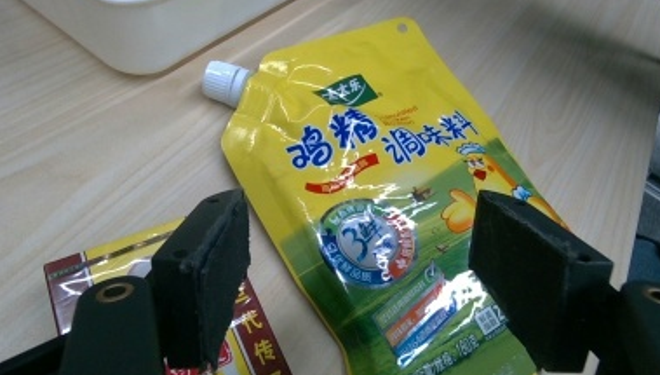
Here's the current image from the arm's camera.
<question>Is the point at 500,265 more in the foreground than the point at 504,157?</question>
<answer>Yes.</answer>
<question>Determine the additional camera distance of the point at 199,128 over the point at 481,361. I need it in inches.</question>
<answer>2.0</answer>
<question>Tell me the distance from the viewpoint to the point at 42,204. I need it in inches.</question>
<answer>6.1</answer>
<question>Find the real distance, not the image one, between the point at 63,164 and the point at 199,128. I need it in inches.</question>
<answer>2.4</answer>
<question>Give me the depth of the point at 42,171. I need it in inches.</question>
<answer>6.4</answer>
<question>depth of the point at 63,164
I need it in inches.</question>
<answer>6.6</answer>
